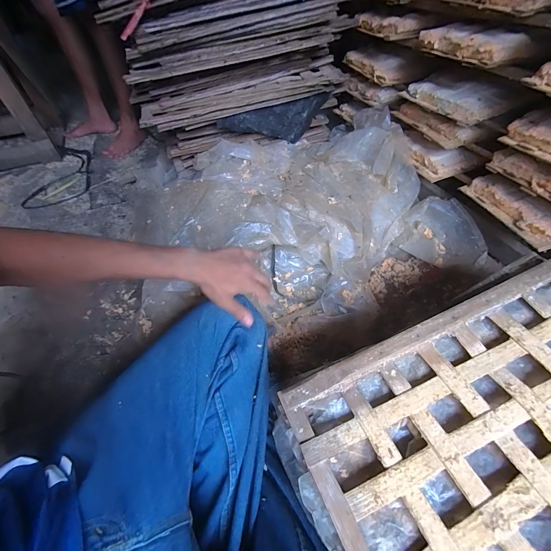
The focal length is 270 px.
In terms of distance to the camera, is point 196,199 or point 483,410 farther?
point 196,199

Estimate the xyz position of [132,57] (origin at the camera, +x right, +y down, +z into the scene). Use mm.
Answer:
(-346, -527, 654)

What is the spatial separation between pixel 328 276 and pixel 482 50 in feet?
1.738

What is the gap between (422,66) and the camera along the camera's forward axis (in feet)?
2.345

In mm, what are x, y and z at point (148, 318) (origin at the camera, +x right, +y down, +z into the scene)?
(-290, 99, 616)

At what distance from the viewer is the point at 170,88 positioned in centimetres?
73.4

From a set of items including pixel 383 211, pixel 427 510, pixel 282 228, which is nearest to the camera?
pixel 427 510

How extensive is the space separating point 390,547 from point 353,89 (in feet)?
3.495

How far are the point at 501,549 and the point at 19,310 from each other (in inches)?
39.21

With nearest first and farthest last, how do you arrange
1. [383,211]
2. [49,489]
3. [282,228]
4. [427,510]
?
[427,510]
[49,489]
[282,228]
[383,211]

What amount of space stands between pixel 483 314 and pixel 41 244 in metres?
0.603

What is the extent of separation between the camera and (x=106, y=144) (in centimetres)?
124.3

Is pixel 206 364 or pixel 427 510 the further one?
pixel 206 364

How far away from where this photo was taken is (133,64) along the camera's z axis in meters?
0.666

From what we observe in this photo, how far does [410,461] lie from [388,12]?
0.955 metres

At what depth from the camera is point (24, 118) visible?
1.057 metres

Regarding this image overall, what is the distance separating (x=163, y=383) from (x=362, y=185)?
65.9 centimetres

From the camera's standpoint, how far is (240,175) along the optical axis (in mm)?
787

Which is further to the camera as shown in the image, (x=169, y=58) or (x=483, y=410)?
(x=169, y=58)

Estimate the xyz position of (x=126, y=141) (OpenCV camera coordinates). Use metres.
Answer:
(-0.682, -0.615, 1.238)

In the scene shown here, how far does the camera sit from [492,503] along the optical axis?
287 millimetres

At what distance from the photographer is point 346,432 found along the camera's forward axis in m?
0.337

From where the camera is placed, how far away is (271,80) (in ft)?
2.606
